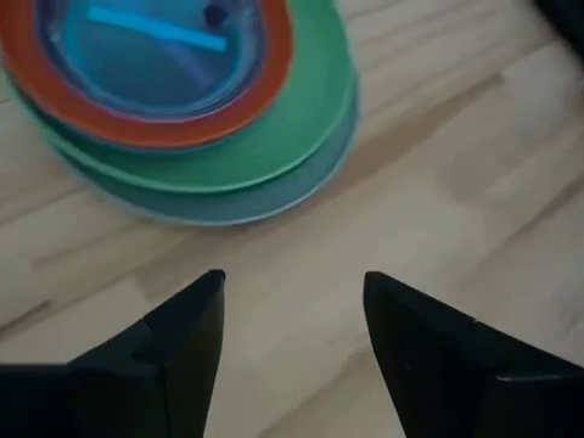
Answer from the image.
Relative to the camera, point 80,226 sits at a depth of 249 mm.
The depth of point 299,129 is 281 mm.
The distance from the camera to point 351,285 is 297 mm.
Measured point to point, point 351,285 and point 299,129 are 120 mm apart.
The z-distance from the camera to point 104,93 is 224 mm.
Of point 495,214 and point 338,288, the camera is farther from point 495,214.
